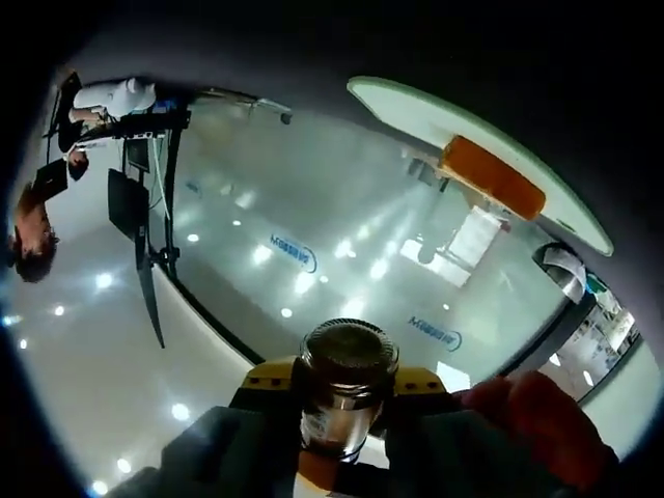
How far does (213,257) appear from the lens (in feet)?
3.881

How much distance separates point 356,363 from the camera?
0.257 ft

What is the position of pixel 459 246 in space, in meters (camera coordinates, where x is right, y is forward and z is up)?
(0.367, 0.629, 0.026)

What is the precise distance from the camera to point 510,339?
0.626 meters

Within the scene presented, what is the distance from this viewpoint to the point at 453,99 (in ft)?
0.291

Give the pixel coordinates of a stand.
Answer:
(140,223)

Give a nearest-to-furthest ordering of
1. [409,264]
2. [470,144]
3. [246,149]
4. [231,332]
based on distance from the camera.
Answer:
1. [470,144]
2. [409,264]
3. [246,149]
4. [231,332]

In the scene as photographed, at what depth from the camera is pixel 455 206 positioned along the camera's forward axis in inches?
23.47

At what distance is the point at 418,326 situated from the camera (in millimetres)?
776

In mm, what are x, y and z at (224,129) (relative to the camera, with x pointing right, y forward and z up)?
(-597, 844, 629)

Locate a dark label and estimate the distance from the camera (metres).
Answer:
[346, 399], 0.074 metres

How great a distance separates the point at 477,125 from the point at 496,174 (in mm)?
70

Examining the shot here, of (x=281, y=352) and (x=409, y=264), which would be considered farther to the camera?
(x=281, y=352)

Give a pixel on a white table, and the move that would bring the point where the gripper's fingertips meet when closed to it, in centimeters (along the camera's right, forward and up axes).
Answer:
[415,110], offset (4.5, 1.1, 16.9)

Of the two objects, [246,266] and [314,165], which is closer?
[314,165]

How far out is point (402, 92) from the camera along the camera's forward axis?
10.8cm

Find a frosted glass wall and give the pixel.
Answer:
(343, 259)

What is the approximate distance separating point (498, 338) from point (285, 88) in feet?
3.207

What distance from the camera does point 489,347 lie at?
0.675 meters

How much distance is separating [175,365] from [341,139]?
1823 millimetres

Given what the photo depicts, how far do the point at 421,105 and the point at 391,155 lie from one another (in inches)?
21.85
